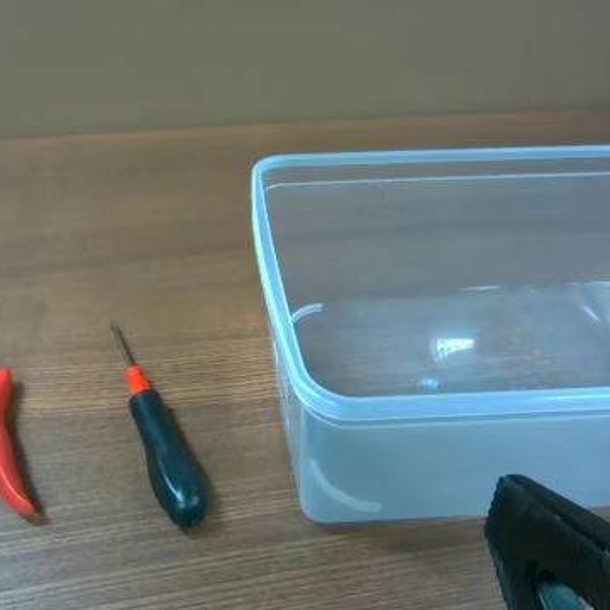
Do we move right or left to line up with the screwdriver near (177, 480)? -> left
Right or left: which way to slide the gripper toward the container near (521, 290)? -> right
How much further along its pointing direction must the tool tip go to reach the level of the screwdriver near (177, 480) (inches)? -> 4.6in
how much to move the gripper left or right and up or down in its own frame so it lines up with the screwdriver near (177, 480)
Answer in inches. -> 1.0in left, then 4.2in down
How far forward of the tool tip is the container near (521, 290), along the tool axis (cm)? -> 27.3cm
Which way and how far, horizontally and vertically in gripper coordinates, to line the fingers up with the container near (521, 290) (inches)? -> 7.8in right, then 3.3in down
